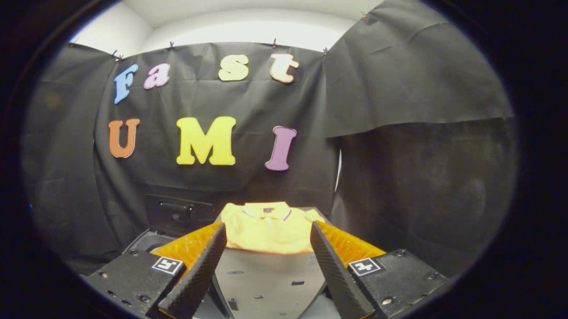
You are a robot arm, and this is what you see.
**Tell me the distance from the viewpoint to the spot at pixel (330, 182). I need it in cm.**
It's about 94.4 cm away.

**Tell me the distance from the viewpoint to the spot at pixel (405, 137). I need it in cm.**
It's about 47.3 cm away.

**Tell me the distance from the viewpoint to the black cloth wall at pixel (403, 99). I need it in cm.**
It's about 39.6 cm away.

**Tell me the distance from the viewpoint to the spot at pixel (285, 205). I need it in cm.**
It's about 58.5 cm away.

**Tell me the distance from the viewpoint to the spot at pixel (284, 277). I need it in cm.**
It's about 36.8 cm away.

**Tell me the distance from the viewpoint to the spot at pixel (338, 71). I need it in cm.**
It's about 79.3 cm away.

